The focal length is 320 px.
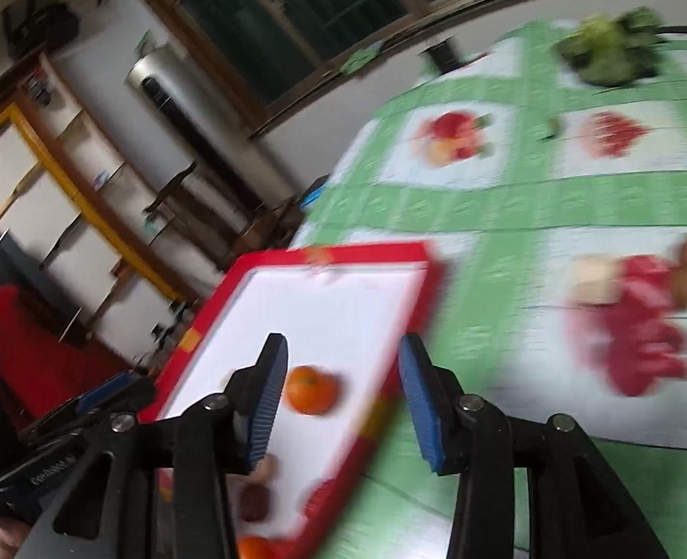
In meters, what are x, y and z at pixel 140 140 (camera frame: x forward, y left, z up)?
(1.554, 1.259, 0.843)

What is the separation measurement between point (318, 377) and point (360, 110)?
1.528 m

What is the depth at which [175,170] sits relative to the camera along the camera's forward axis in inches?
67.02

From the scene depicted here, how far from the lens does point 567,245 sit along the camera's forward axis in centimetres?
17.3

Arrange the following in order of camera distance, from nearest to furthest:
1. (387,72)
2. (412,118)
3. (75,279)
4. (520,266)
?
(520,266)
(412,118)
(387,72)
(75,279)

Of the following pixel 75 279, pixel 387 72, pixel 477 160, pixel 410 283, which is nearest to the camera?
pixel 410 283

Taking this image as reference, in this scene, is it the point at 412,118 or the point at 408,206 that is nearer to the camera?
the point at 408,206

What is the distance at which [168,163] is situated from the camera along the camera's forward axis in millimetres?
1681

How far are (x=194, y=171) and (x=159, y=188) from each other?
27.1 centimetres

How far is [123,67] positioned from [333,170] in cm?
162.1

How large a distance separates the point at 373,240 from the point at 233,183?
1666 mm

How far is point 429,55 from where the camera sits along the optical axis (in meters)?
0.425

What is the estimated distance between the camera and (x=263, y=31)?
139.3 cm

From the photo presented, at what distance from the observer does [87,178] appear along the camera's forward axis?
139.7cm

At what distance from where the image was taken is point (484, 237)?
23.1 centimetres

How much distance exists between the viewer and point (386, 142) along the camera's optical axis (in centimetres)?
37.7

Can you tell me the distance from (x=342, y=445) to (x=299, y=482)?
0.038m

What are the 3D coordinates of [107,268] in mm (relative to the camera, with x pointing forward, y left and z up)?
(1558, 1430, 47)

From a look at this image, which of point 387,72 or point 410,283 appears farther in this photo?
point 387,72

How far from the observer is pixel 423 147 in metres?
0.332

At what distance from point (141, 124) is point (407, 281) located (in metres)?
2.068

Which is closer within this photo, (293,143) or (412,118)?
(412,118)

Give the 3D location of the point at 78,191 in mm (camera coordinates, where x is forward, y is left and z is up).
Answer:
(1320, 1525, 481)
